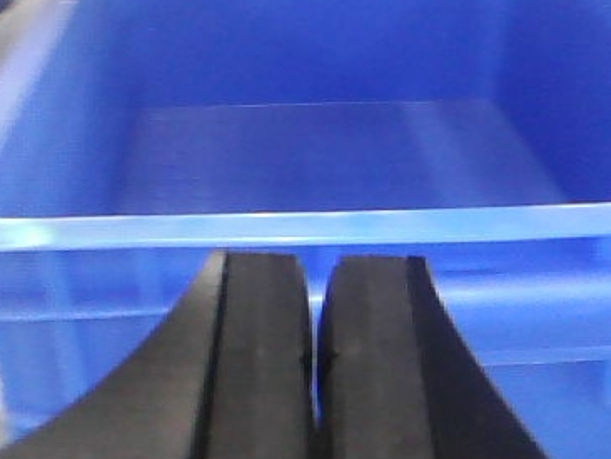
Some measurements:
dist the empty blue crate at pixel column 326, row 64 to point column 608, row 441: 41.7 cm
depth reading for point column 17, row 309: 24.8 cm
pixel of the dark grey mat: no dark grey mat visible
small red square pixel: not found
